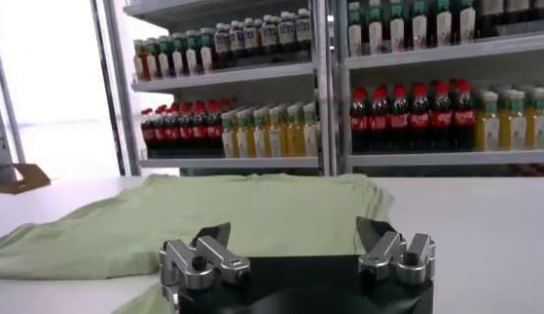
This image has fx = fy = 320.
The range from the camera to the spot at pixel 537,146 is 994 mm.
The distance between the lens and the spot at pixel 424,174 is 1289 mm.
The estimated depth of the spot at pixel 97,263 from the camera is 411 mm.
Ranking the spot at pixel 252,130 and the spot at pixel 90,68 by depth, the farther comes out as the spot at pixel 90,68.
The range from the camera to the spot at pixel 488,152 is 1032 mm.
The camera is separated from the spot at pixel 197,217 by 552 mm.
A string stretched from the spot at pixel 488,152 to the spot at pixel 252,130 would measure 866 mm.
